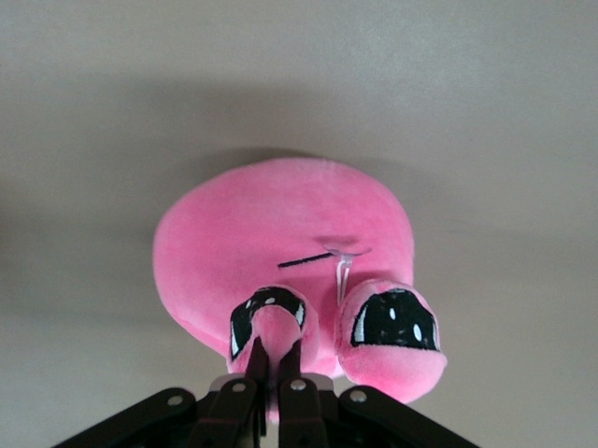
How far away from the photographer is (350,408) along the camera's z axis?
0.345ft

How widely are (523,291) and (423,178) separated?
0.536ft

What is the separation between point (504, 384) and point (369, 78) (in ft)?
1.208

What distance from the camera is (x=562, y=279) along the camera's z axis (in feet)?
1.159

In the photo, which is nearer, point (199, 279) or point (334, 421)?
point (334, 421)

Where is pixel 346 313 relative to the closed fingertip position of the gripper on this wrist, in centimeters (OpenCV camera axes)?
(3.2, -1.8, 0.8)

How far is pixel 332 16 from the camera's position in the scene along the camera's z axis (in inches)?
10.70

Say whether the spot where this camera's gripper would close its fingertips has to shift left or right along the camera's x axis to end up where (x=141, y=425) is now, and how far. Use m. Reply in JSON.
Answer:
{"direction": "left", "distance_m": 0.033}

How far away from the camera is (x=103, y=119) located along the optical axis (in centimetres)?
30.8

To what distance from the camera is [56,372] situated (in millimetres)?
428

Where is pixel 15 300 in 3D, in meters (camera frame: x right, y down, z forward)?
(-0.310, 0.081, 0.388)

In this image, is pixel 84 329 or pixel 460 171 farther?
pixel 84 329

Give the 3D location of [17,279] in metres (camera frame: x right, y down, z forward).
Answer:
(-0.299, 0.057, 0.377)

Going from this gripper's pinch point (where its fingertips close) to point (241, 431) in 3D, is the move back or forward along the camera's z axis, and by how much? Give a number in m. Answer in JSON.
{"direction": "back", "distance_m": 0.071}

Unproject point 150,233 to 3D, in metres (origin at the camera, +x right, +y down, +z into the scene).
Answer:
(-0.146, 0.008, 0.350)

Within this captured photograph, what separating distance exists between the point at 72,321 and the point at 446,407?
0.442 metres

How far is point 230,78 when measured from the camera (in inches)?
11.51

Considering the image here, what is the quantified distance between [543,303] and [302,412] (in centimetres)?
36.3

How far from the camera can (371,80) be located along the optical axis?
289 mm

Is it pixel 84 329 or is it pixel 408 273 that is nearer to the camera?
pixel 408 273

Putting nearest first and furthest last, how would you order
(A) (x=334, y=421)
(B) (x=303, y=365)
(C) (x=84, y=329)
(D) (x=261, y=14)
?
(A) (x=334, y=421) < (B) (x=303, y=365) < (D) (x=261, y=14) < (C) (x=84, y=329)

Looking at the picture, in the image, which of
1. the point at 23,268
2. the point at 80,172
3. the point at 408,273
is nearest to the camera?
the point at 408,273

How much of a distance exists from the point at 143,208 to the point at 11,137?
12.7cm

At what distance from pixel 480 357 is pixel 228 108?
14.50 inches

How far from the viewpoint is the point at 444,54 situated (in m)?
0.279

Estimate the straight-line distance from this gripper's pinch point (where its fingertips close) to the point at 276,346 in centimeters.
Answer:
2.7

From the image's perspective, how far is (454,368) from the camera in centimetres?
40.3
